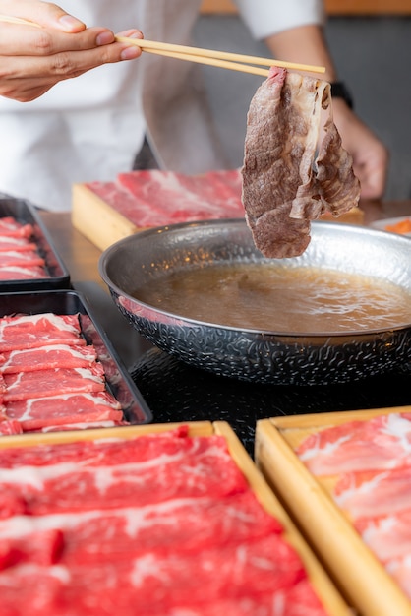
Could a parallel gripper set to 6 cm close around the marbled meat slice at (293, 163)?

No.

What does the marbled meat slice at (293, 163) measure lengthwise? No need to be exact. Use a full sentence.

The overall length of the marbled meat slice at (293, 163) works out to 14 cm.

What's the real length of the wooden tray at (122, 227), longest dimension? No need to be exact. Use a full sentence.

Taking its longest dimension, the wooden tray at (122, 227) measures about 29 cm.

